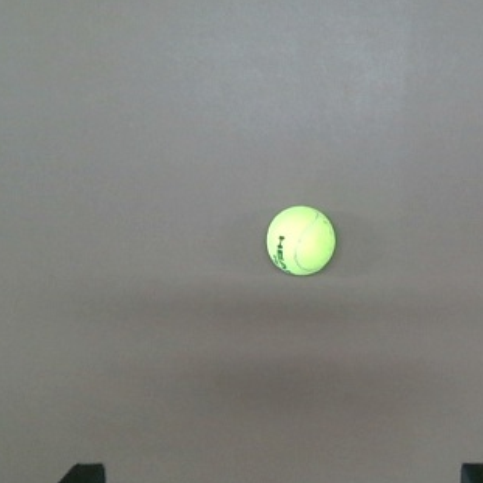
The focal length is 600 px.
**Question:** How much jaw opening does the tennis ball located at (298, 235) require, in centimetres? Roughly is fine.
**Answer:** 6 centimetres.

